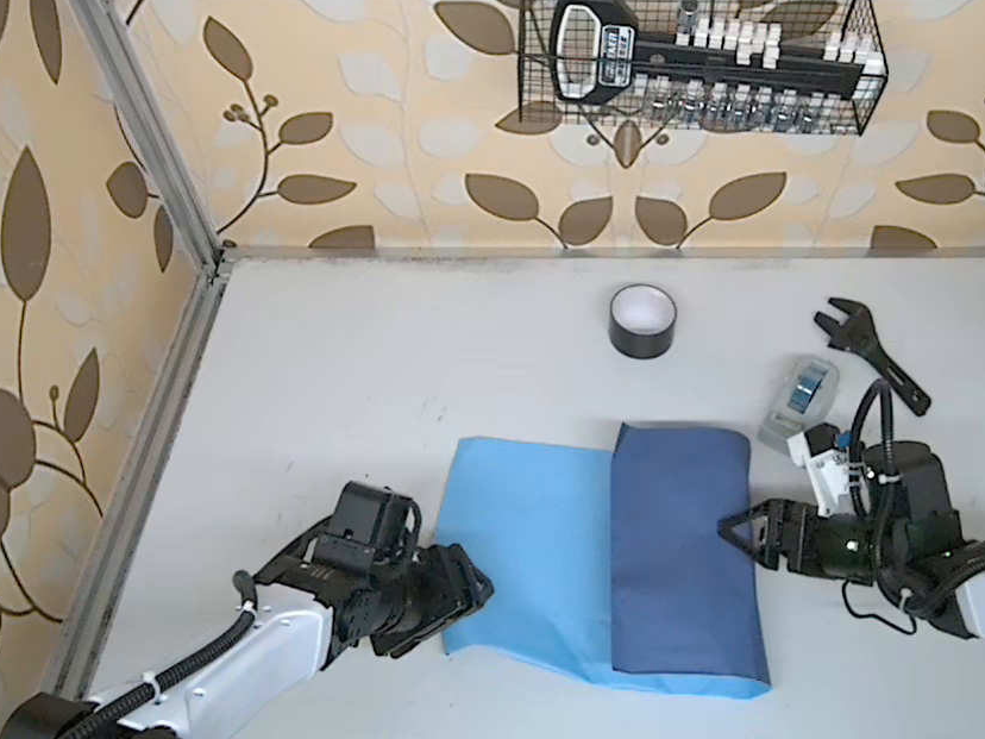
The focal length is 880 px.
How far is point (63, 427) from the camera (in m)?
0.940
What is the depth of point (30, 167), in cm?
89.0
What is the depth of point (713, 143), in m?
1.125
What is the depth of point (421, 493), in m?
0.998
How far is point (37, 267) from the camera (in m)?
0.903
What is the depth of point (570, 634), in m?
0.887
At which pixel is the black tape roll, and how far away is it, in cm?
(641, 317), 114.6 cm
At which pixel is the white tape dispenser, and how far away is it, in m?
(807, 390), 1.021 m
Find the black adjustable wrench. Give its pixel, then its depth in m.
(852, 326), 1.131 m
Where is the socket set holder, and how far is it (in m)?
(702, 73), 0.872 m
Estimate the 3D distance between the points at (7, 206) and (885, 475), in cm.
85.0
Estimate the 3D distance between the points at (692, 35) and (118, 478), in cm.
84.2
